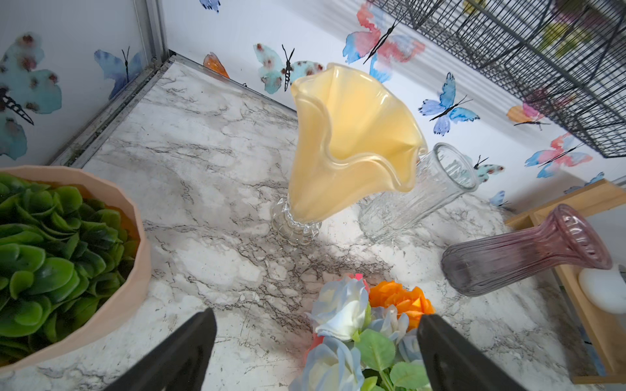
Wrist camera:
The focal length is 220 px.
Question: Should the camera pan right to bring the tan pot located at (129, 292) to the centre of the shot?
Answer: no

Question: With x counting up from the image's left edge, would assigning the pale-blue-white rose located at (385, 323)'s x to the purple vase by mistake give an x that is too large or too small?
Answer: too small

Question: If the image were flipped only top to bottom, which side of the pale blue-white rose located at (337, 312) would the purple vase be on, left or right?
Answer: right

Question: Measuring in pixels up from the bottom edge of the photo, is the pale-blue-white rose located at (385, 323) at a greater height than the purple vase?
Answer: no

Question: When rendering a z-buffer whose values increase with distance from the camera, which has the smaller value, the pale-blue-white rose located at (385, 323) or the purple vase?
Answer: the pale-blue-white rose

